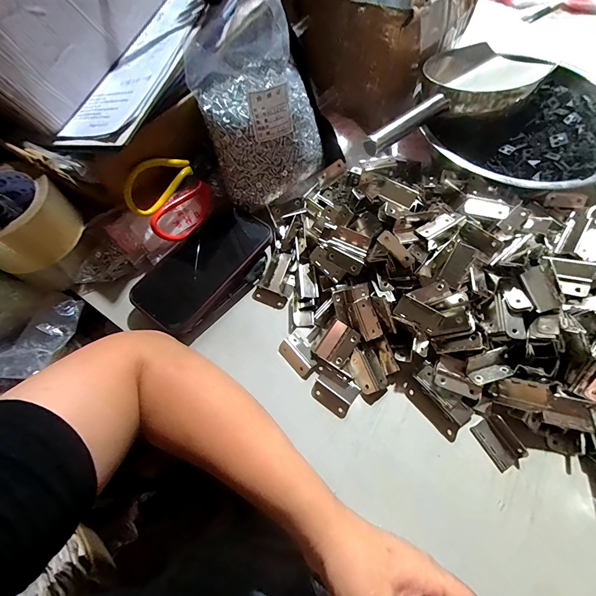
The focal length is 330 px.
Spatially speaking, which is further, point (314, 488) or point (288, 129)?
point (288, 129)

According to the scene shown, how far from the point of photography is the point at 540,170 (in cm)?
36.1

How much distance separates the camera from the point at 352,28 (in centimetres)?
38.7

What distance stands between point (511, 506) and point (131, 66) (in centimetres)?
54.6

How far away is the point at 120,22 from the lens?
343mm

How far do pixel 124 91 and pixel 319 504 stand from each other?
1.343 feet

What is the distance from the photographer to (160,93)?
12.47 inches

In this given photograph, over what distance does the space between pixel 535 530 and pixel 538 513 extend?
14mm

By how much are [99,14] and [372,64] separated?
0.996ft

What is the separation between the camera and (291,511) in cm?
24.8

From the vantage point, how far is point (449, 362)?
334 mm

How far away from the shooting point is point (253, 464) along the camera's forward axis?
0.852ft

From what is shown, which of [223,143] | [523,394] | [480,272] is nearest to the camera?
[523,394]

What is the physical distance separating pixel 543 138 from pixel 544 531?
38.9cm

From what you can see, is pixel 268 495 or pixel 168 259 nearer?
pixel 268 495

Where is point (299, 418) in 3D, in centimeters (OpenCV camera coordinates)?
(0.1, 11.6, 32.2)

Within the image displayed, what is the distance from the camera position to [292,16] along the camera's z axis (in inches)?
16.20

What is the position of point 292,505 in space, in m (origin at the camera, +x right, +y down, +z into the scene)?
(-0.004, 0.155, 0.249)

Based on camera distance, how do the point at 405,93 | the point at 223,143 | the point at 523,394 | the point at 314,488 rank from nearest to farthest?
the point at 314,488 → the point at 523,394 → the point at 223,143 → the point at 405,93

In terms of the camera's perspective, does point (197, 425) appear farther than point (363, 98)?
No

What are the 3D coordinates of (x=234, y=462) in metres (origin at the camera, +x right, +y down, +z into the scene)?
(-0.050, 0.128, 0.260)

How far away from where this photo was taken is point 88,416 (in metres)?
0.229

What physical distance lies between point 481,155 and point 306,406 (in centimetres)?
35.9
